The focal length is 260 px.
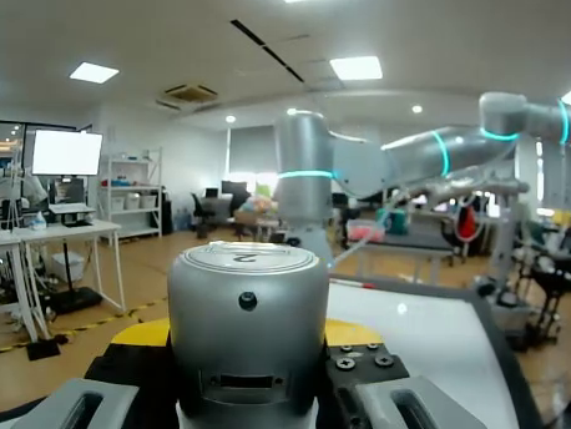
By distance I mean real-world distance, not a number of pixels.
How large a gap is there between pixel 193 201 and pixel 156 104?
2398 millimetres

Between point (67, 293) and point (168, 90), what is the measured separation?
11.132ft

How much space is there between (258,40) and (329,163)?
2630mm

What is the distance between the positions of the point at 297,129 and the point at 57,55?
3.456 meters

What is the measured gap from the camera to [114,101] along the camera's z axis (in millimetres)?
3761

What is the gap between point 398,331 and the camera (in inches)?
20.10

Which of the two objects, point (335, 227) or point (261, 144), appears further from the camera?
point (261, 144)

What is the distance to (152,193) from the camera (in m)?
4.728

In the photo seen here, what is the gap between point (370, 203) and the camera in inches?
194.27

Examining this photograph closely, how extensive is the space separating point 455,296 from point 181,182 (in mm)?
5594

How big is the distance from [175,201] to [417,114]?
5204 mm

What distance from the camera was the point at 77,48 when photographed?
5.969 ft

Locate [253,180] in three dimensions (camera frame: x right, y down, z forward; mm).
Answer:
(-683, -743, 5670)

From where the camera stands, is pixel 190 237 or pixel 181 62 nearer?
pixel 181 62

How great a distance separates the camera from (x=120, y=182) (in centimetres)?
382.5

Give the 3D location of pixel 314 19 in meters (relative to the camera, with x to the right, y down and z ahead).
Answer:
(0.338, -1.809, 1.972)

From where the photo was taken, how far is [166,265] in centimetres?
312.4

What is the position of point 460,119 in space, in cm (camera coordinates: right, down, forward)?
(343.6, -176.2, 402.9)

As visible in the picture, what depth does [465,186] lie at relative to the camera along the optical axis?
4.424ft

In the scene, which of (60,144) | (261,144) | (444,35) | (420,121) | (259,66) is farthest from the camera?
(261,144)

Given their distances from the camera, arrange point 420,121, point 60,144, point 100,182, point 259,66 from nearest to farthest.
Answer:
point 60,144 → point 259,66 → point 100,182 → point 420,121

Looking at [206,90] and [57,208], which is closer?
[57,208]

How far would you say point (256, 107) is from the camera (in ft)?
14.803
